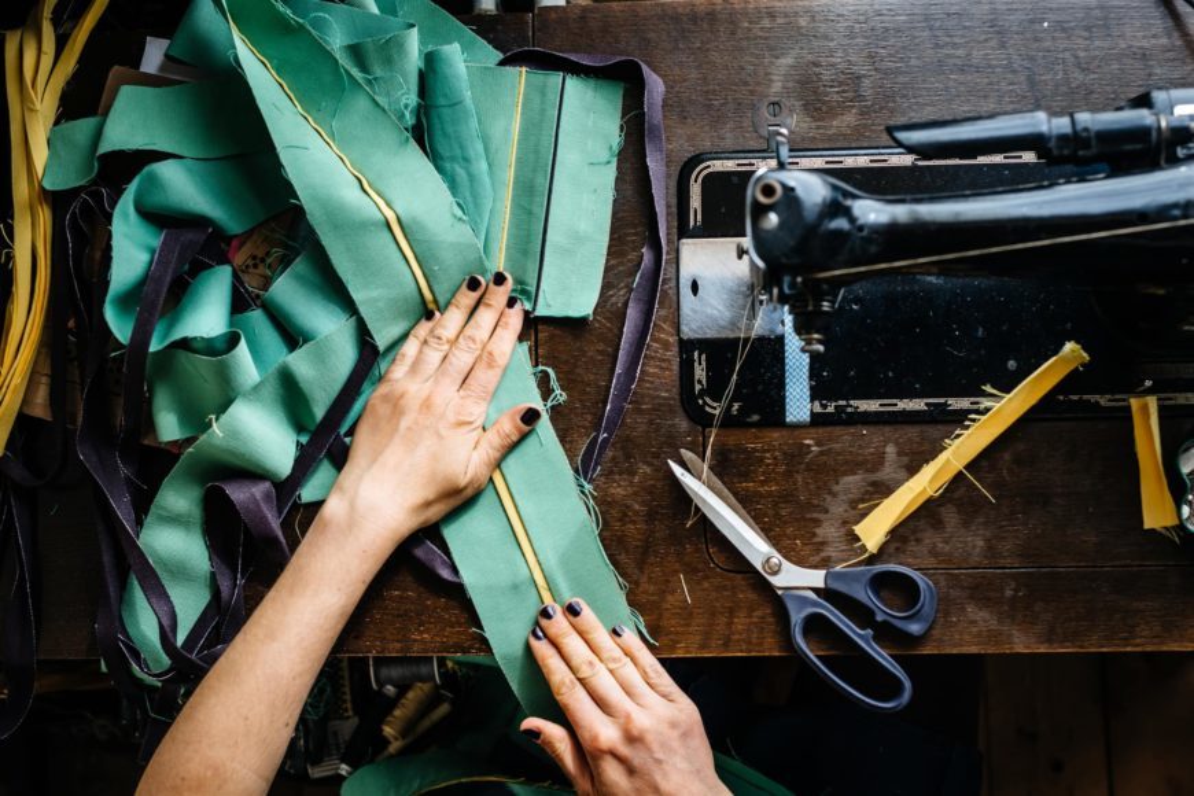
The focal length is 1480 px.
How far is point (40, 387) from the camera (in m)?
0.981
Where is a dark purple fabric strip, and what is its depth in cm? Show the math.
Location: (653, 233)
Opposite edges: (596, 476), (616, 56)
Apparent size = √((616 − 596)² + (476 − 56)²) = 420 px
Physical size ≈ 27.2 cm
Distance = focal length × physical size ÷ apparent size = 1480 × 27.2 ÷ 420 = 95.8 cm
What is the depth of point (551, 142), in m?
0.964
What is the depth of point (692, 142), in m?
0.967
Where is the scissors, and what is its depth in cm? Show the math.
Location: (818, 579)
Opposite edges: (670, 464), (911, 684)
Apparent size = √((911 − 670)² + (684 − 464)²) = 326 px
Physical size ≈ 20.5 cm
Distance = focal length × physical size ÷ apparent size = 1480 × 20.5 ÷ 326 = 93.1 cm
